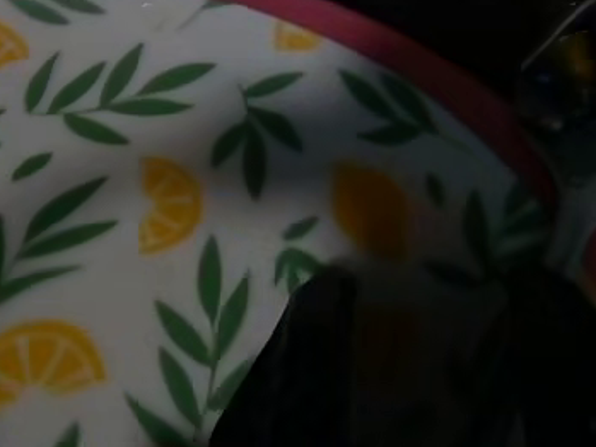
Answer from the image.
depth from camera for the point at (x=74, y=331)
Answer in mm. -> 117
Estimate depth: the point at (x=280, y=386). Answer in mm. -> 82
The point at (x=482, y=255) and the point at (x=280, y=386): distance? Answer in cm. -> 4.6
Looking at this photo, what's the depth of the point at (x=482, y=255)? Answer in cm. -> 11.2
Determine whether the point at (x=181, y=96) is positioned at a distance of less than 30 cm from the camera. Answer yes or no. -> yes
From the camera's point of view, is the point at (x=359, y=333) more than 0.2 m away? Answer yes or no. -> no
